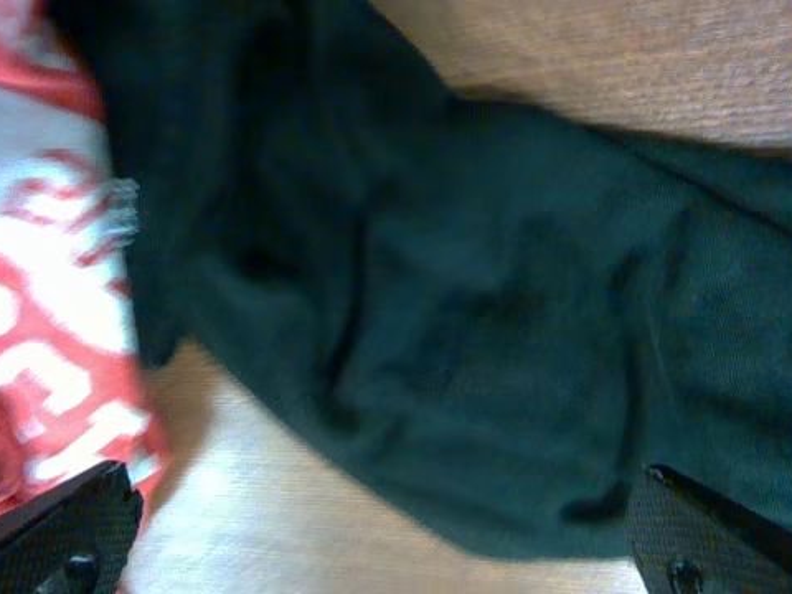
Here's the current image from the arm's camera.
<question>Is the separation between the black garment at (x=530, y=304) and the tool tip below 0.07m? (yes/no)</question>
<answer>no</answer>
